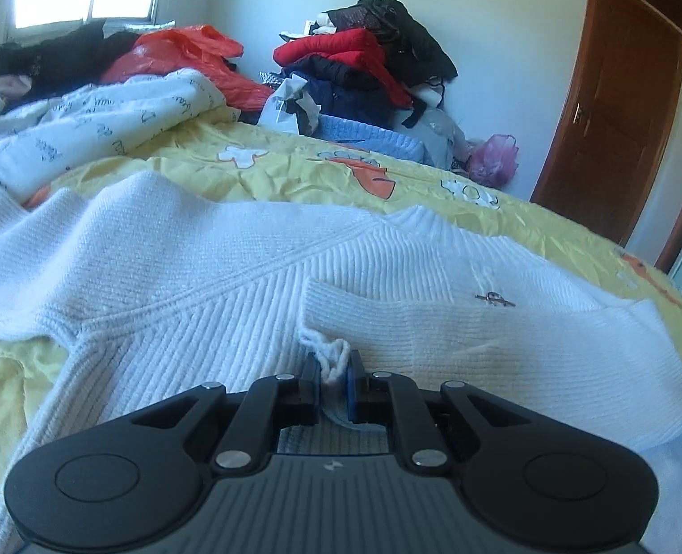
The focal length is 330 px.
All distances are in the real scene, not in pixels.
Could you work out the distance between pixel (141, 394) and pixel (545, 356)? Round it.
22 centimetres.
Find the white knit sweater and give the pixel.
(247, 269)
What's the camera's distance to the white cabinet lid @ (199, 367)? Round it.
I can't find the white cabinet lid in this picture.
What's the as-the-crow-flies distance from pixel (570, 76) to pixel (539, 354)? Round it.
229 centimetres.
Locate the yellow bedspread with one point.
(292, 166)
